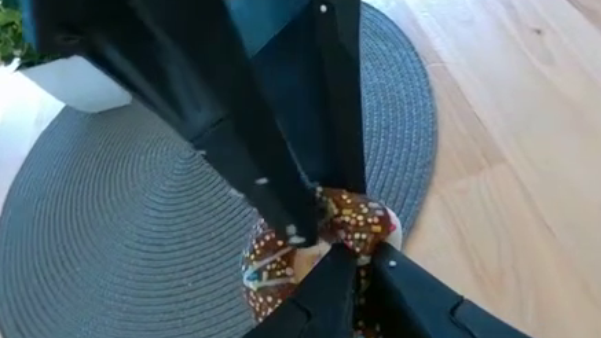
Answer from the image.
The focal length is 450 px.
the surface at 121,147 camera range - 39.5cm
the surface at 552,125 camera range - 26.0cm
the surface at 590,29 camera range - 28.9cm
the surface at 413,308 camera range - 7.0cm
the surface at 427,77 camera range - 31.5cm
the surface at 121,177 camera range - 37.2cm
